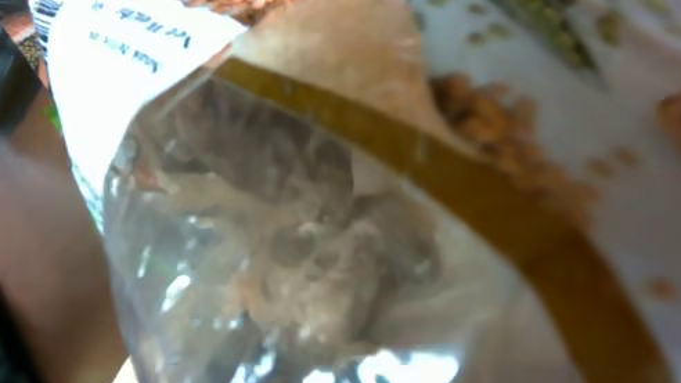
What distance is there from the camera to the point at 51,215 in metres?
0.450

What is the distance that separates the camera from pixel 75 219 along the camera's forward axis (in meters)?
0.434

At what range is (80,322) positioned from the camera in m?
0.419

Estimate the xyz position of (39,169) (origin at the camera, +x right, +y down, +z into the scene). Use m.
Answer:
(-0.329, -0.024, 0.464)

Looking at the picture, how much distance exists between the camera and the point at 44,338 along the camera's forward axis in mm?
436

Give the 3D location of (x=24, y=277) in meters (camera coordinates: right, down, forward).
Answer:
(-0.339, 0.092, 0.458)

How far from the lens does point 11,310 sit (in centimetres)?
46.1

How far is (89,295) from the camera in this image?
41.7cm

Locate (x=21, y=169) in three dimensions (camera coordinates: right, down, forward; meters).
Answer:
(-0.361, -0.025, 0.478)

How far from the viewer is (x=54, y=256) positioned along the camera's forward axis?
0.442m

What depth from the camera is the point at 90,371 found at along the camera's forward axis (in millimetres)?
408

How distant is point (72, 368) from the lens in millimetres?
417
